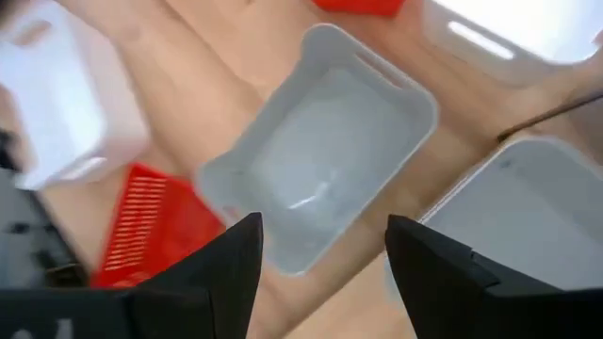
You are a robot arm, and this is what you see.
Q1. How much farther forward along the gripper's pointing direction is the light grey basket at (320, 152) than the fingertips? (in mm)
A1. ~233 mm

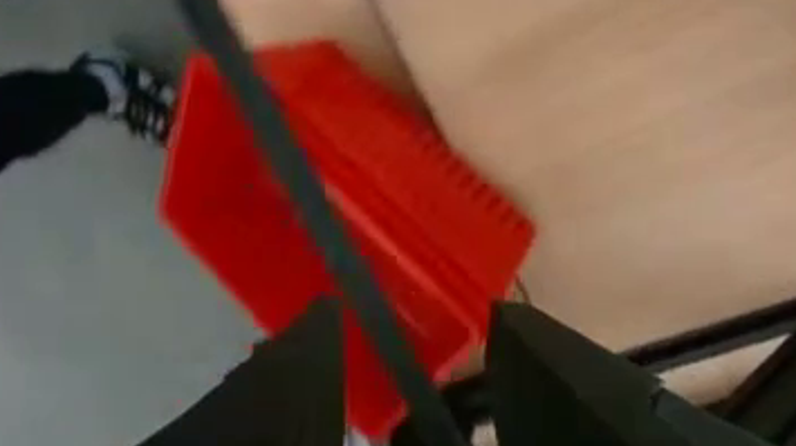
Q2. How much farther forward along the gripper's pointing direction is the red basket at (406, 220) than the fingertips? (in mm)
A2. ~143 mm

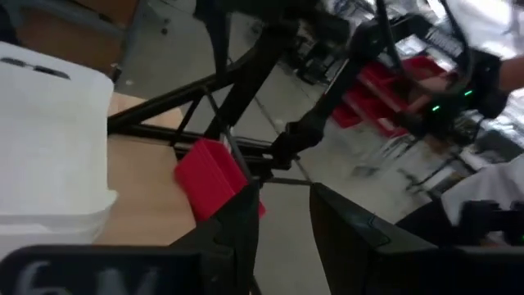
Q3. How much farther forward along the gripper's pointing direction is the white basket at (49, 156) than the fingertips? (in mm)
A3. ~112 mm

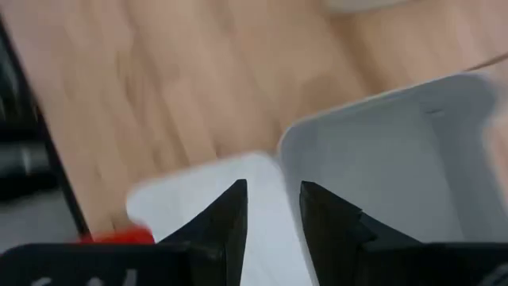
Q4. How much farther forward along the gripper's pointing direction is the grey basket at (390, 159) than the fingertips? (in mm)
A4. ~182 mm

